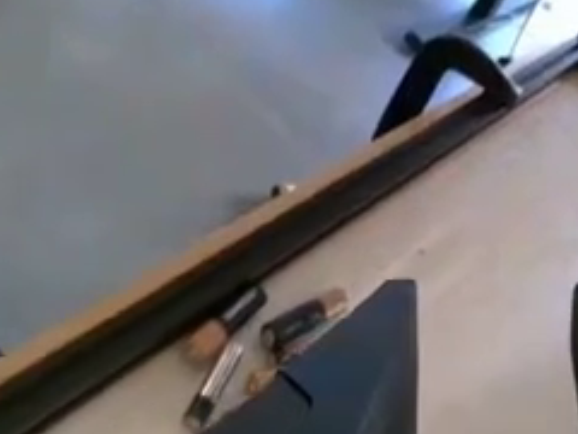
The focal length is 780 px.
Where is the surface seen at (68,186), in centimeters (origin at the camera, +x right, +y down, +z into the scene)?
(-39.3, -5.7, 148.6)

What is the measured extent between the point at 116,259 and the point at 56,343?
1.084 metres

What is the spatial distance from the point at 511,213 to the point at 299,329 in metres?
0.195

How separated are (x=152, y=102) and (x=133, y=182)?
9.34 inches

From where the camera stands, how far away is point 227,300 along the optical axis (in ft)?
1.279

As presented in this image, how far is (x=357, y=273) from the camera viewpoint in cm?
43.5

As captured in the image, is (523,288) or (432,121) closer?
(523,288)

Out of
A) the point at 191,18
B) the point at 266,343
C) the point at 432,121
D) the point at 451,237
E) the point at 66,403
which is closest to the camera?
the point at 66,403

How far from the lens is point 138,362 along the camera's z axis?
0.362 meters

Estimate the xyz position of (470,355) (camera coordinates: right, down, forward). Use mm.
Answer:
(100, 76, 420)

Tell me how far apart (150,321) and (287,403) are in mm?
305

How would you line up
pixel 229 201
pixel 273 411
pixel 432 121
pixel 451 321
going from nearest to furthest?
pixel 273 411 < pixel 451 321 < pixel 432 121 < pixel 229 201

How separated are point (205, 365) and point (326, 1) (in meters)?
1.934

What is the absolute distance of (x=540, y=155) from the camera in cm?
56.0

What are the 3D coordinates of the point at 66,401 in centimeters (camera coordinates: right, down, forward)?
(-8.9, 7.4, 33.5)

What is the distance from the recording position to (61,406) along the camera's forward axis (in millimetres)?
334

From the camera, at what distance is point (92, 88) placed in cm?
167.1

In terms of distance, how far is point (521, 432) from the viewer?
39.8cm

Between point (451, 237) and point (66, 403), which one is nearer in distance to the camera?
point (66, 403)

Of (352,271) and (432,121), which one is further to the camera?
(432,121)

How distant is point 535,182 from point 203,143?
1.183 m

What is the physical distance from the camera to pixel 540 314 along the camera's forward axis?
0.456 meters

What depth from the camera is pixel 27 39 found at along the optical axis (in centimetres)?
170.1
